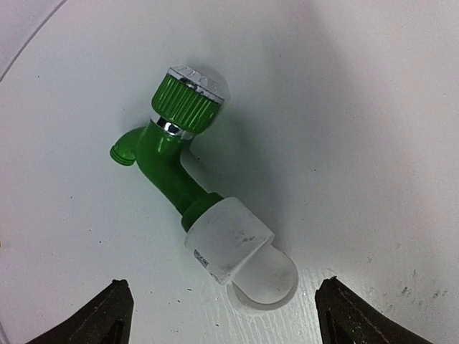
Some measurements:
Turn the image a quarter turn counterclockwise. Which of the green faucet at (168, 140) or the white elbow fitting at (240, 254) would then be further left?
the green faucet
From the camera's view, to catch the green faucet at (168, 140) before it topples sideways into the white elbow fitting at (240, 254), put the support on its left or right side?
right
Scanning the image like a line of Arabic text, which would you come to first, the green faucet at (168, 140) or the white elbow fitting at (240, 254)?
the white elbow fitting
